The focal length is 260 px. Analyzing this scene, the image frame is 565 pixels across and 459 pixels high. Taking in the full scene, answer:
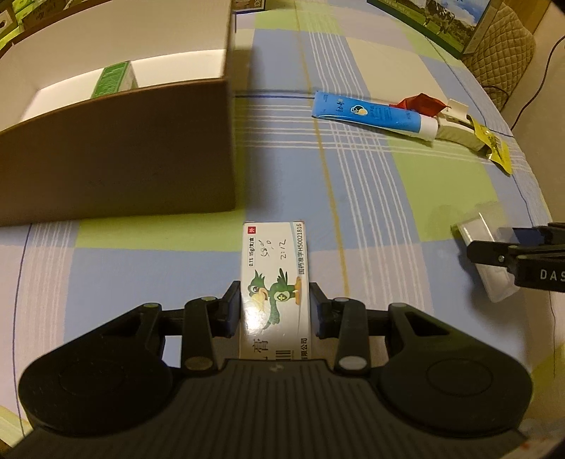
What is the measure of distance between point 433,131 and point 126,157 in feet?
0.890

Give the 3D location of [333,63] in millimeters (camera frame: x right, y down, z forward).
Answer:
(71, -206, 287)

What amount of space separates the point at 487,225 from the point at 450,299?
0.265ft

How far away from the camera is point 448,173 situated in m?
0.234

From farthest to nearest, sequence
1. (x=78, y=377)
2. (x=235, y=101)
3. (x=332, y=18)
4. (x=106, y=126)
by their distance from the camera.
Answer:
(x=332, y=18)
(x=235, y=101)
(x=106, y=126)
(x=78, y=377)

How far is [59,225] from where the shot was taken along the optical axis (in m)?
0.170

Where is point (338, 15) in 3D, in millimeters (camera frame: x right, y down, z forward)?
(113, -390, 367)

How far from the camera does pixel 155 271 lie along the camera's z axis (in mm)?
169

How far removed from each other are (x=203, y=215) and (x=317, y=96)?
0.569ft

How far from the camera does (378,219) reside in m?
0.202

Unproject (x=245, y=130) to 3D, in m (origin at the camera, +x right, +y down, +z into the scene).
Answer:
(-0.029, -0.085, 0.225)

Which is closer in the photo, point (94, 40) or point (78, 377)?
point (78, 377)

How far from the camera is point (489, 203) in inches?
8.41

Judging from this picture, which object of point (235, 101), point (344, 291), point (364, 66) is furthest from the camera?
point (364, 66)

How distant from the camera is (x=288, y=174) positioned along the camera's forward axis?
0.689 ft

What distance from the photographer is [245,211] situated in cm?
19.4

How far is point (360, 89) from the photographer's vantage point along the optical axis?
0.270 meters

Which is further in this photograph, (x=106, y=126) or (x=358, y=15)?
(x=358, y=15)

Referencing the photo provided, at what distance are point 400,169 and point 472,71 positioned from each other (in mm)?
699

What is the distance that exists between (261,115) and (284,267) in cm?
15.8

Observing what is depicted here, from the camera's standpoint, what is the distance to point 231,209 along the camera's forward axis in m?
0.192

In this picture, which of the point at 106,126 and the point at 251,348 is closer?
the point at 106,126

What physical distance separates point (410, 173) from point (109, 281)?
273 millimetres
